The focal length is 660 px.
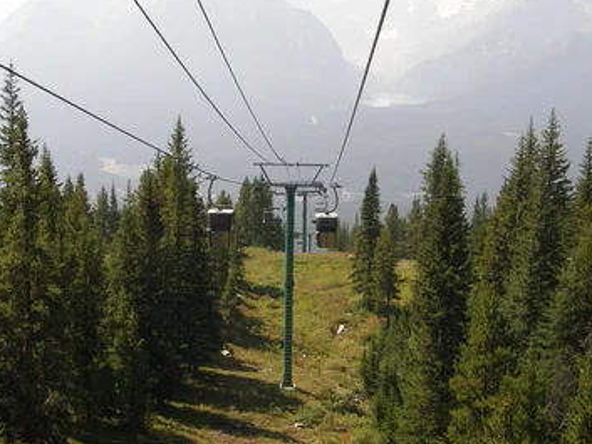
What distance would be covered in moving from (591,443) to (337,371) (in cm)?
4012

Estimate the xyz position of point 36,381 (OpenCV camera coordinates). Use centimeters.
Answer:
(-1223, 750, 3167)

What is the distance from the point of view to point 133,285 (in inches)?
1835

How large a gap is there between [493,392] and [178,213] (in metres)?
32.3

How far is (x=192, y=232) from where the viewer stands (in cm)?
5475

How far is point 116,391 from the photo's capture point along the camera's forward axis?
40.1 metres

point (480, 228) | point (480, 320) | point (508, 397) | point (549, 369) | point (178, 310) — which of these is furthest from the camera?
point (480, 228)

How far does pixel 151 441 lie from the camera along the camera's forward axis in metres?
40.9

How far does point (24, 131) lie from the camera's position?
1315 inches

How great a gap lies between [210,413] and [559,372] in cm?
2458

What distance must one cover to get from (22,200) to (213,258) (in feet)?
122

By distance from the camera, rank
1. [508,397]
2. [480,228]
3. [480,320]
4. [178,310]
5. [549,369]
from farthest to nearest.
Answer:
[480,228] > [178,310] > [549,369] > [480,320] > [508,397]

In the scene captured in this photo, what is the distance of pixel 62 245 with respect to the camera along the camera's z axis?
41.5 metres

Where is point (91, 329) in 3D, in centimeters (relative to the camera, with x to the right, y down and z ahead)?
(-1354, 711, 4441)

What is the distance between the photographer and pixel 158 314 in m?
47.1

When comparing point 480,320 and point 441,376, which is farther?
point 441,376

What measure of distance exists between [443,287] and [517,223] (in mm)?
20780

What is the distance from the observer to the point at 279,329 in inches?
2879

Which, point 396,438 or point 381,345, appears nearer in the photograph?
point 396,438

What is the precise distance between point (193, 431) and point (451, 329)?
1806cm

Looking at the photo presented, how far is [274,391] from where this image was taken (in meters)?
52.8

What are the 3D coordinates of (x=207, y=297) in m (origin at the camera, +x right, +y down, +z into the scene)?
(-7.31, 6.22, 55.06)

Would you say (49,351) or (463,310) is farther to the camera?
(463,310)
